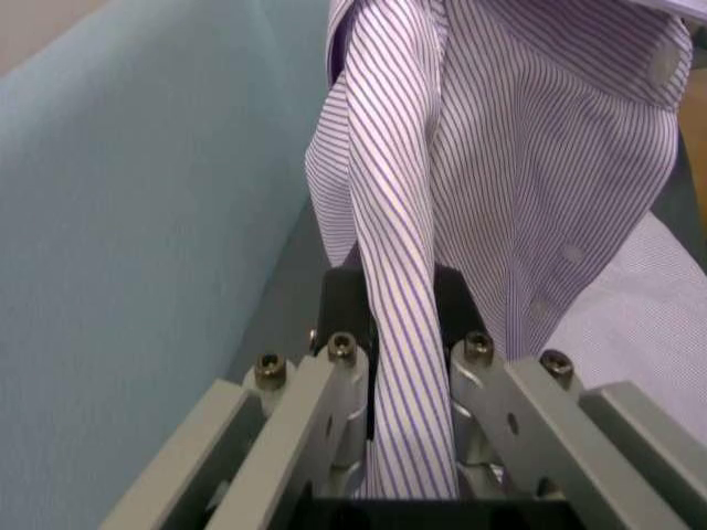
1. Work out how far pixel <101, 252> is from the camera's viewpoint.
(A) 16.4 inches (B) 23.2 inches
(A) 16.4 inches
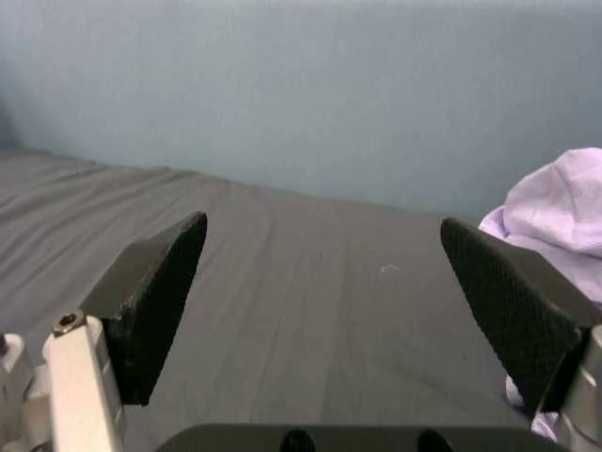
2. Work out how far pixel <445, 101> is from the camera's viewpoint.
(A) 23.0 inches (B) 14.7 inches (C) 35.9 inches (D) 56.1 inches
(A) 23.0 inches
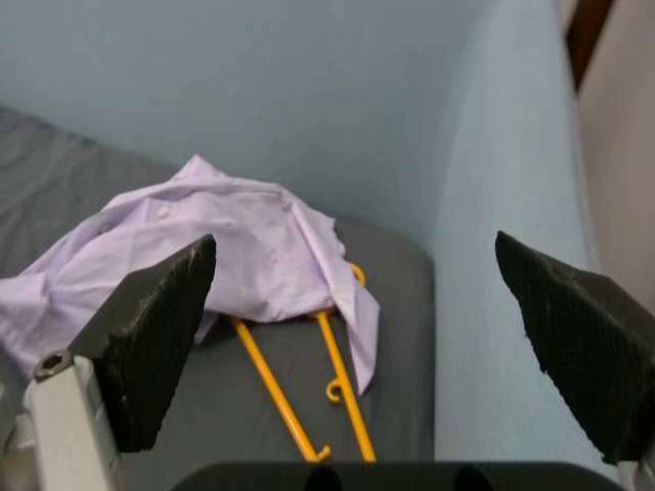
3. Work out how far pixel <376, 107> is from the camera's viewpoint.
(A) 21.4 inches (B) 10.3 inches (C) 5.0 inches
(A) 21.4 inches
